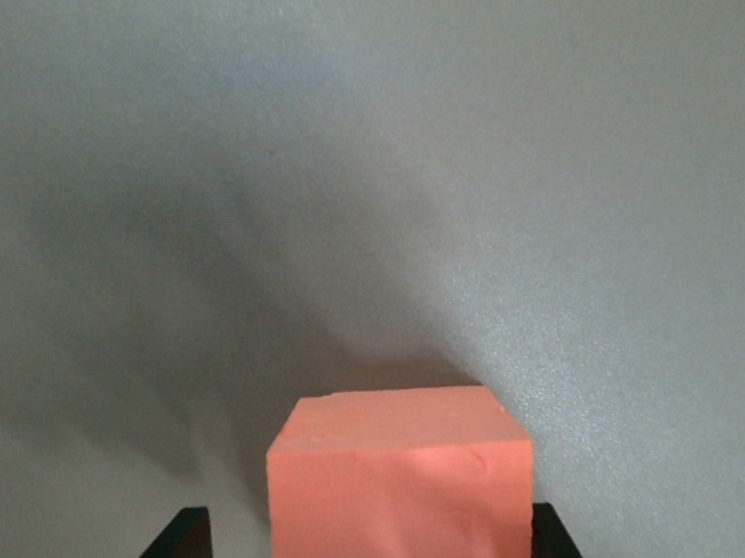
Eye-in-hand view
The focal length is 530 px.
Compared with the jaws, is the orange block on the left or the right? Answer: Right
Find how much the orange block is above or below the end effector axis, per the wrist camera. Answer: Up by 2.7 centimeters
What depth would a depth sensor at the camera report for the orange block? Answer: 11.7 centimeters
